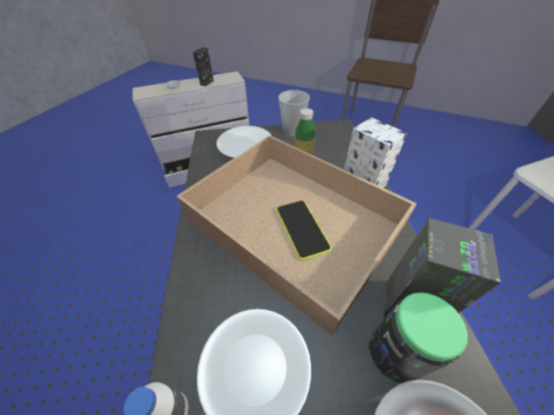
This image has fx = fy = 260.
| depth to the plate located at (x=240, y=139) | 0.819 m |
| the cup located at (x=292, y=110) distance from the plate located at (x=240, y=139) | 0.185 m |
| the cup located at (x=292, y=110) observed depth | 0.755 m |
